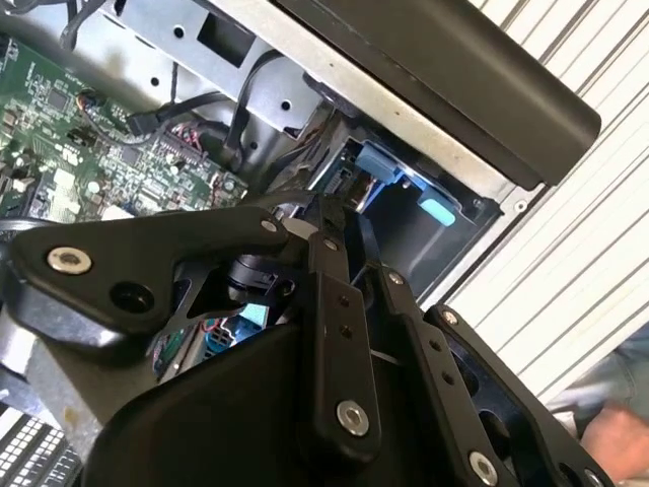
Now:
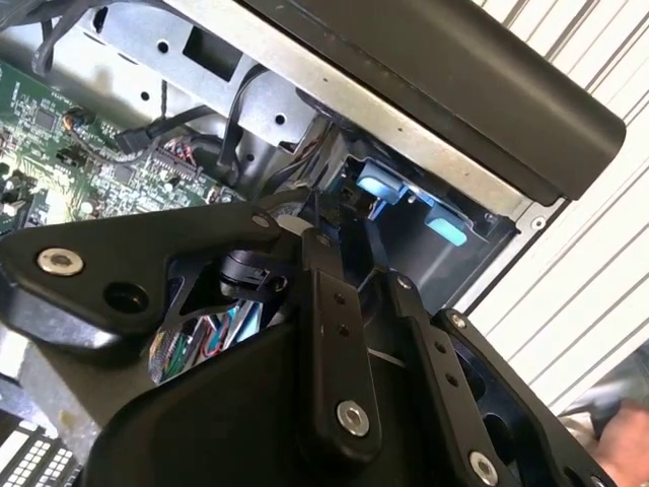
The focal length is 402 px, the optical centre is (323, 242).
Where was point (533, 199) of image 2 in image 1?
[517, 183]
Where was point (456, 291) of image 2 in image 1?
[444, 270]
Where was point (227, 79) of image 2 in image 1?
[238, 65]
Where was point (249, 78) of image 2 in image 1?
[259, 65]
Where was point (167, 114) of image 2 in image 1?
[176, 99]
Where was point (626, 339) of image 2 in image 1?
[607, 336]
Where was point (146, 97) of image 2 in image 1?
[156, 83]
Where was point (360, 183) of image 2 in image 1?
[358, 163]
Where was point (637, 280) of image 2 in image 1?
[619, 279]
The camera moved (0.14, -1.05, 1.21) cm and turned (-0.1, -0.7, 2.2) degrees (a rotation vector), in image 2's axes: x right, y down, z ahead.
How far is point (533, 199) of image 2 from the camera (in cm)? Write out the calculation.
Match in image 1: (517, 183)
Lens distortion: small
Corrected for the turn = (517, 183) rotated by (0.1, 0.7, -2.2) degrees = (521, 174)
Shift in y = 174 - 199 = -25 px
Pixels from centre = 174 - 242 = -68 px
Depth = (focal length · move down - pixels from centre · move ahead) / shift = (402 · (-1.05) - (-68) · 1.21) / (-25) = (-422.1 - (-82.28)) / (-25) = -339.82 / (-25) = 13.6 cm
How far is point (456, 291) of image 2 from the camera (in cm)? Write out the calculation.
Match in image 1: (444, 270)
Lens distortion: small
Corrected for the turn = (444, 270) rotated by (0.1, 0.7, -2.2) degrees = (450, 265)
Shift in y = 265 - 291 = -26 px
Pixels from centre = 265 - 242 = 23 px
Depth = (focal length · move down - pixels from centre · move ahead) / shift = (402 · (-1.05) - 23 · 1.21) / (-26) = (-422.1 - 27.83) / (-26) = -449.93 / (-26) = 17.3 cm
